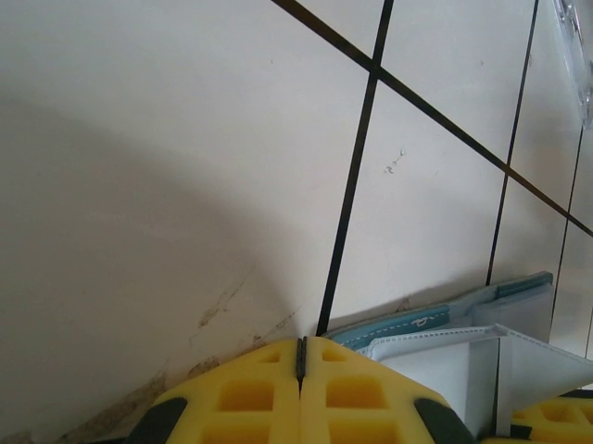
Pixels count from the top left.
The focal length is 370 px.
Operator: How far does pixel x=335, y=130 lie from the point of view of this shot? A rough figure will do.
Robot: 98 millimeters.
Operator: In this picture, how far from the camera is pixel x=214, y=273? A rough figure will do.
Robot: The depth is 79 millimeters.
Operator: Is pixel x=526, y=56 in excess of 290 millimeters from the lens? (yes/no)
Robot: No.
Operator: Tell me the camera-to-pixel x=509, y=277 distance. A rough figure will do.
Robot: The camera is 180 millimeters from pixel x=509, y=277.
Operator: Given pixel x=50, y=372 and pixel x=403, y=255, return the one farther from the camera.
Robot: I think pixel x=403, y=255.
